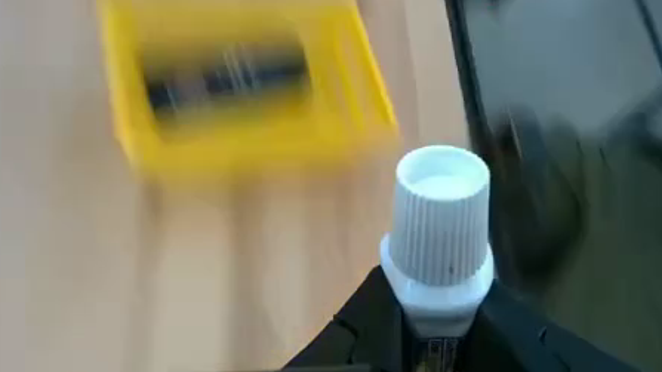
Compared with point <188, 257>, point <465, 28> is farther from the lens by 0.17m.
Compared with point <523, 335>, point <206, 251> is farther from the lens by 0.23m.
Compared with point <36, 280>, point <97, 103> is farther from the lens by 0.05m.
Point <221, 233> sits 0.30m from the camera.
